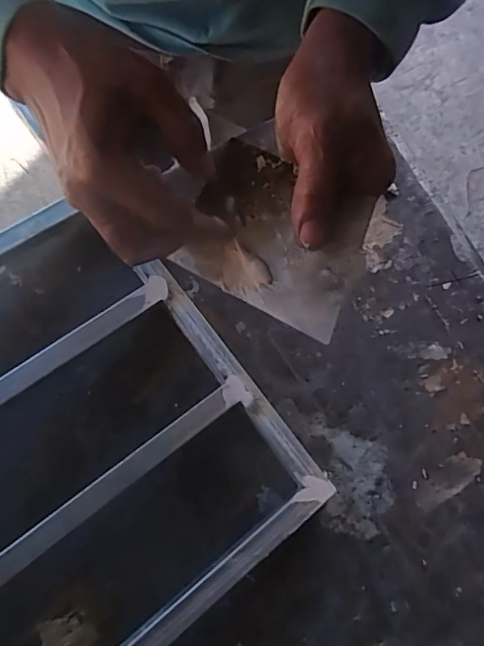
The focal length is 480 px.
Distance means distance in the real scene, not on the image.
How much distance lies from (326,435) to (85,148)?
312mm

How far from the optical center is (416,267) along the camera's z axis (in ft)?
1.554

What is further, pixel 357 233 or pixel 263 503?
pixel 263 503

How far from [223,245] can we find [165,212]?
0.048 meters

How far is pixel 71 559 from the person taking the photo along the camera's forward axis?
42.0 centimetres

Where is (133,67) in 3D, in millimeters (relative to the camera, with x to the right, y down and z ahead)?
(-59, -140, 265)

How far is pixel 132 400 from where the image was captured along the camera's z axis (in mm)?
439

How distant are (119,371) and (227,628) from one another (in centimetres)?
23.7

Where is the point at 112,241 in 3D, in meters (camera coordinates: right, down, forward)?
(-0.078, -0.049, 0.290)

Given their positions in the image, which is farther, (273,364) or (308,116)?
(273,364)

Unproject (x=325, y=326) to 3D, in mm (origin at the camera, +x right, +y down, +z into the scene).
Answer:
(51, 2, 295)

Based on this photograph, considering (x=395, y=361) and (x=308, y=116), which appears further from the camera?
(x=395, y=361)

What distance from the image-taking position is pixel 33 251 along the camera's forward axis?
461mm

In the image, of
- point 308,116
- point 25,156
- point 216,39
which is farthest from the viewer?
point 25,156

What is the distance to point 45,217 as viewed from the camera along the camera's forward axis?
0.438 m

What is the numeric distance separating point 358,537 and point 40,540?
0.264 metres

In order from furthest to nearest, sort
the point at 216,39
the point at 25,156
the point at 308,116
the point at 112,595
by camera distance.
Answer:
the point at 25,156, the point at 216,39, the point at 112,595, the point at 308,116

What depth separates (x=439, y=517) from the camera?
1.409 feet

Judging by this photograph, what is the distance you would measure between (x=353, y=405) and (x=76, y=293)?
0.281 meters

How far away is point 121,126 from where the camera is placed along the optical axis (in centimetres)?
26.4

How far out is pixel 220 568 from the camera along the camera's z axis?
0.385 meters

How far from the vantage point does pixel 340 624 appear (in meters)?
0.411

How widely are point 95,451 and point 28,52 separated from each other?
12.22 inches
